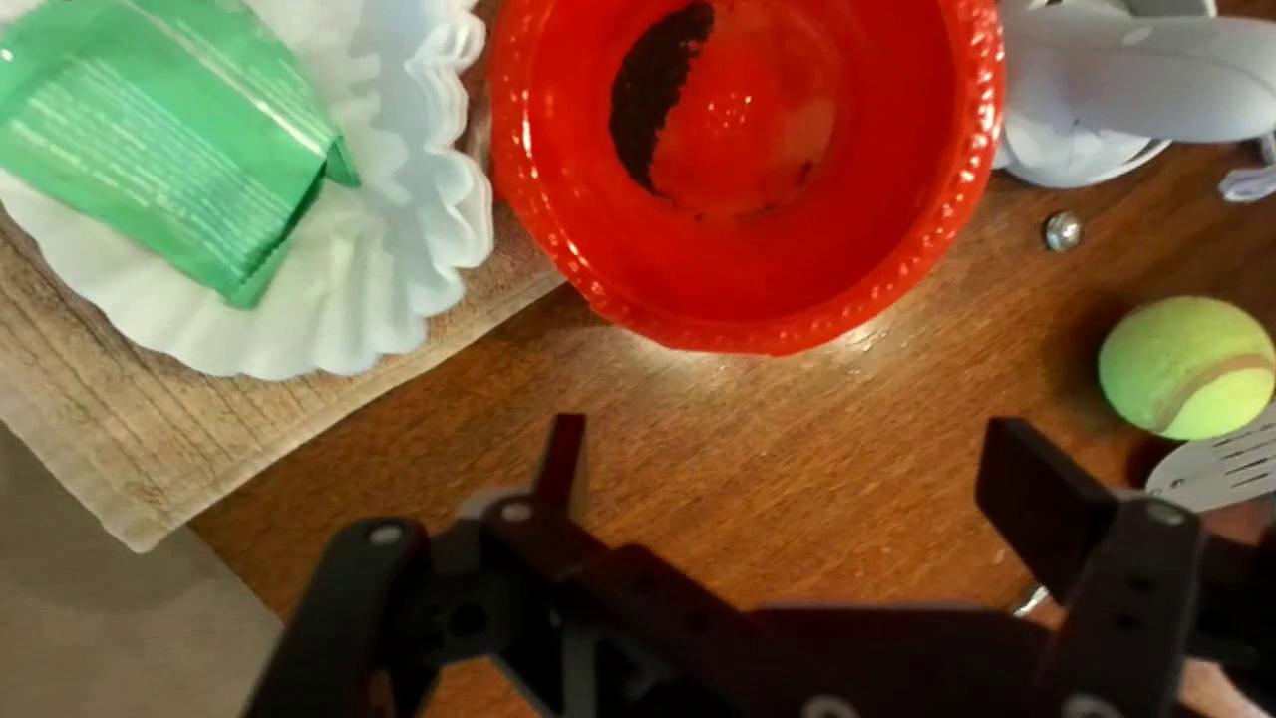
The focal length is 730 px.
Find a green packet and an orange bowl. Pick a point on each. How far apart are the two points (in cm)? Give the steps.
Green packet: pixel (170, 133), depth ~ 21.3 cm
Orange bowl: pixel (746, 141), depth ~ 26.2 cm
Difference across the image ~ 17.5 cm
Depth difference = 26.2 - 21.3 = 4.9 cm
Straight-line distance = sqrt(difference across the image**2 + depth difference**2) = sqrt(17.5**2 + 4.9**2) = 18.2 cm
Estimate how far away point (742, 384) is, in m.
0.316
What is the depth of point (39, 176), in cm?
20.1
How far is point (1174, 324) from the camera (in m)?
0.313
